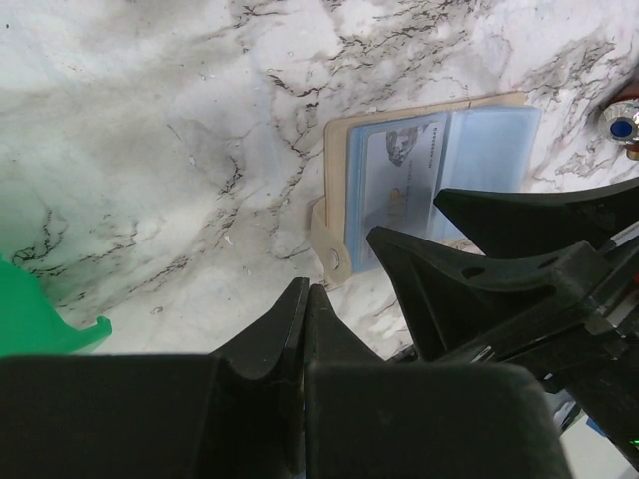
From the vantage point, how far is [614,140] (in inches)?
12.74

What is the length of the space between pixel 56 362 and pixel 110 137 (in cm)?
14.5

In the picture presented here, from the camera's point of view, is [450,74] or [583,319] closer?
[583,319]

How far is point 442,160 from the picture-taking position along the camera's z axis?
24.6 cm

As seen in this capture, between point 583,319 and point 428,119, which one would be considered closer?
point 583,319

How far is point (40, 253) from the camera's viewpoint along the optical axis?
0.525 ft

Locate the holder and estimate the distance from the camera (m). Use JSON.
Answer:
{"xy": [334, 215], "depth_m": 0.225}

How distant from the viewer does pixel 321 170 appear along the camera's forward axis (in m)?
0.212

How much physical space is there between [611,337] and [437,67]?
0.165 meters

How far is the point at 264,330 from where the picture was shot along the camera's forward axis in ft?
0.309

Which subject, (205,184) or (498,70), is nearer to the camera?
(205,184)

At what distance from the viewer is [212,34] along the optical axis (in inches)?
6.12

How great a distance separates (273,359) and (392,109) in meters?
0.180

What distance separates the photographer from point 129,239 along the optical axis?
177mm

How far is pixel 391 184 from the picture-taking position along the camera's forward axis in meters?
0.233

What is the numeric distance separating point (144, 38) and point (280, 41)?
0.056 m

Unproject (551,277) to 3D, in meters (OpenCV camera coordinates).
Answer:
(0.071, 0.010, 0.121)

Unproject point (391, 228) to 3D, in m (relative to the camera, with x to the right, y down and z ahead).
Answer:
(0.044, -0.010, 0.250)
